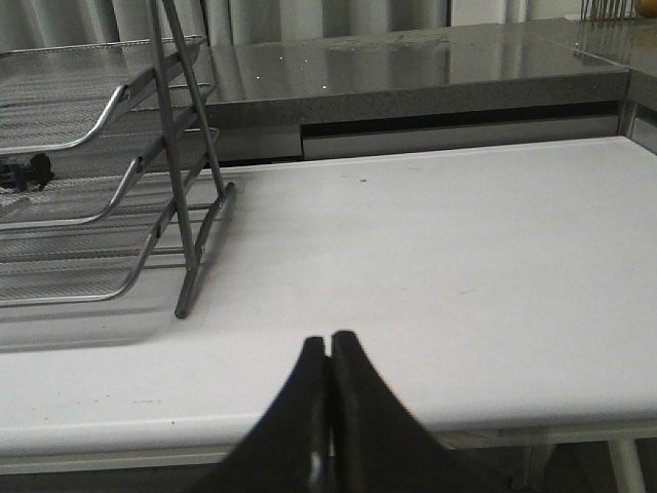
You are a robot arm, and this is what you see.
> Estimate the camera's range to point (x=312, y=232). I need it in cm. Return JSON.
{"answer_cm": 55.9}
> Estimate the camera's range to point (x=611, y=146). I need it in cm. Return JSON.
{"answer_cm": 71.1}
> Estimate the camera's range to point (x=347, y=282). I need it in cm. Return JSON.
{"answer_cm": 46.7}
> Estimate the camera's range to point (x=110, y=408). I need it in cm. Return JSON.
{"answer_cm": 35.4}
